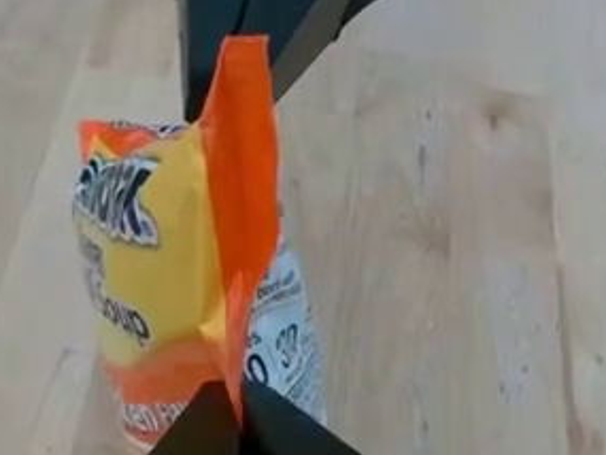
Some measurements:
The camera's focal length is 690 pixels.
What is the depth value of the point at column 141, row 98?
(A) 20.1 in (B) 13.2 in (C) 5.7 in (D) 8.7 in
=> B
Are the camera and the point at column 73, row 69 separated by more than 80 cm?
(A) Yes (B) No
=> B
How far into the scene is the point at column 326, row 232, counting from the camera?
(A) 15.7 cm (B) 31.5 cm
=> B
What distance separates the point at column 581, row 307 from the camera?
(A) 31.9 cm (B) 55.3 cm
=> A
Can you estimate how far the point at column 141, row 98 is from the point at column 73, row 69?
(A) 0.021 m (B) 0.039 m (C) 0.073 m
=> B
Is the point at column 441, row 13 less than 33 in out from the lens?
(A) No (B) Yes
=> B
